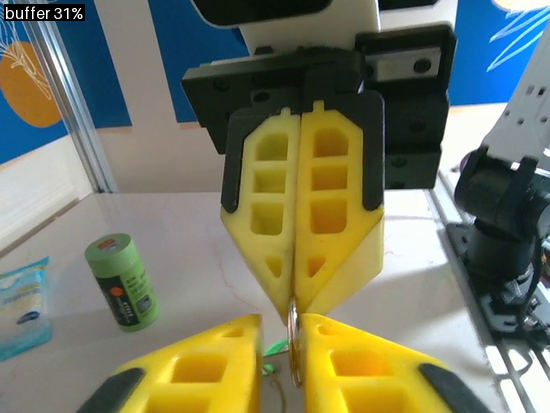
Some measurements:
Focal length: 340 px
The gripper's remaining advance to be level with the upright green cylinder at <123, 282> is 22 cm.
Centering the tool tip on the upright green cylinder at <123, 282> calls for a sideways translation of 17 cm left.
